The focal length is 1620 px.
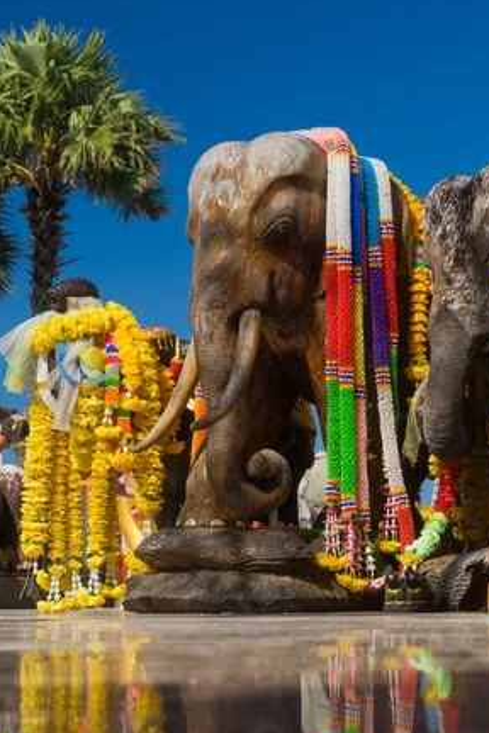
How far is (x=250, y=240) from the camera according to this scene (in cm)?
932

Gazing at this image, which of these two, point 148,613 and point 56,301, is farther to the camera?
point 56,301

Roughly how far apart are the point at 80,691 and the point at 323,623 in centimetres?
336

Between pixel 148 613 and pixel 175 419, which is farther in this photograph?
pixel 175 419

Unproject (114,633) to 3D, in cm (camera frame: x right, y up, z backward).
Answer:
(-41, -85, -516)

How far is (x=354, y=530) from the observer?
917cm

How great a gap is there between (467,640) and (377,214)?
5.63 metres

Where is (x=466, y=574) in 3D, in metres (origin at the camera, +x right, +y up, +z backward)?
(1.15, -1.08, -8.43)

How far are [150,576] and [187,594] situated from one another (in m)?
0.49

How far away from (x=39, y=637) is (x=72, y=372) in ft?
25.4

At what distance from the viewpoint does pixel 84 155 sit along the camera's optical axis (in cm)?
2472

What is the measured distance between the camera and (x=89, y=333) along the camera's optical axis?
12749mm

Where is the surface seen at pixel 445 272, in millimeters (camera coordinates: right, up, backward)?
(1129, 528, -9034)

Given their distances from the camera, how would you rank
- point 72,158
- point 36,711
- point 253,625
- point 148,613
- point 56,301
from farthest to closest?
1. point 72,158
2. point 56,301
3. point 148,613
4. point 253,625
5. point 36,711

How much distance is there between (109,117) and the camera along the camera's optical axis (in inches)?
987

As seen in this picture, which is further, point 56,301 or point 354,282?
point 56,301

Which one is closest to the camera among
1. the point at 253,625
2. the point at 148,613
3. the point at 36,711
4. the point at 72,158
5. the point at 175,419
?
the point at 36,711

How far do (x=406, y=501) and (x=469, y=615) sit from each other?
8.09 ft

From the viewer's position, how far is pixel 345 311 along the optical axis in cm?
923

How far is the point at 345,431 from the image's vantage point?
924cm

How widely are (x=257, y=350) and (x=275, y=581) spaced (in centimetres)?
136

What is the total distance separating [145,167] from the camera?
84.6 feet

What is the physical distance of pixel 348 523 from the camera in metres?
9.17
